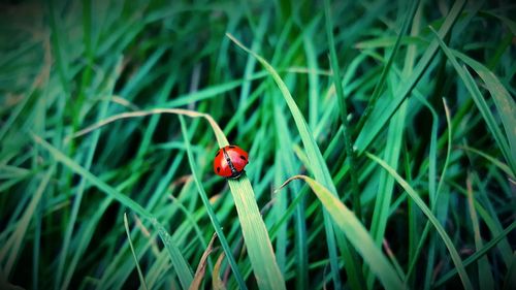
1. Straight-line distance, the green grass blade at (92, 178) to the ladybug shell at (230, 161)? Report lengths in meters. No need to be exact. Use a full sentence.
The green grass blade at (92, 178) and the ladybug shell at (230, 161) are 0.02 metres apart.
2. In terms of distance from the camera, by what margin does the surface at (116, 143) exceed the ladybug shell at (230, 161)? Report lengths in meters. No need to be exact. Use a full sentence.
The depth of the surface at (116, 143) minus the depth of the ladybug shell at (230, 161) comes out to 0.02 metres.
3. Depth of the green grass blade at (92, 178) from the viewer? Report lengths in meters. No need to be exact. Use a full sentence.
The distance from the camera to the green grass blade at (92, 178) comes out to 0.06 metres.
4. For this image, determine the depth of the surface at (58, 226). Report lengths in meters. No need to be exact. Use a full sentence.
The surface at (58, 226) has a depth from the camera of 0.07 metres.
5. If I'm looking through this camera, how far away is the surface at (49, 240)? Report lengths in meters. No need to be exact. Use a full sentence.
The distance between the lens and the surface at (49, 240) is 0.07 metres.
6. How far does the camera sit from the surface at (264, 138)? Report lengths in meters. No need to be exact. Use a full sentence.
The z-distance from the camera to the surface at (264, 138) is 0.07 metres.
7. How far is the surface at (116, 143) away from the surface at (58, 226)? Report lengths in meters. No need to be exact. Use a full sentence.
The real-world distance between the surface at (116, 143) and the surface at (58, 226) is approximately 0.02 metres.
